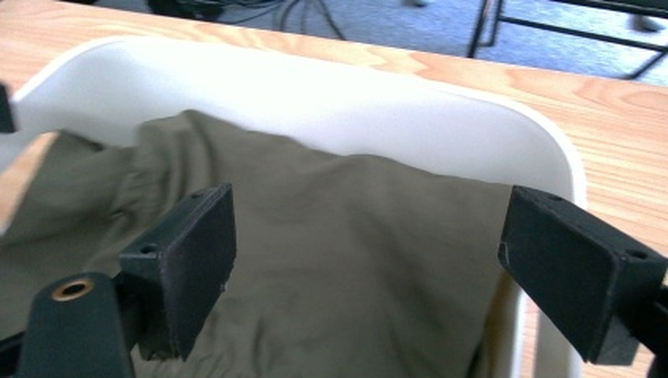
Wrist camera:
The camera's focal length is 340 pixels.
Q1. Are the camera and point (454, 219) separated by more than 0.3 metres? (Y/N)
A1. N.

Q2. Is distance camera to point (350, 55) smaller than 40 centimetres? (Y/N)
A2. Y.

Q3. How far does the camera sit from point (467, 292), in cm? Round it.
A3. 13 centimetres.

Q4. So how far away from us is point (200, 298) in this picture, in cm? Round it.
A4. 7 centimetres.

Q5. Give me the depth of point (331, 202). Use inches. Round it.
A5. 8 inches.

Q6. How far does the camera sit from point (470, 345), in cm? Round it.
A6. 13 centimetres.

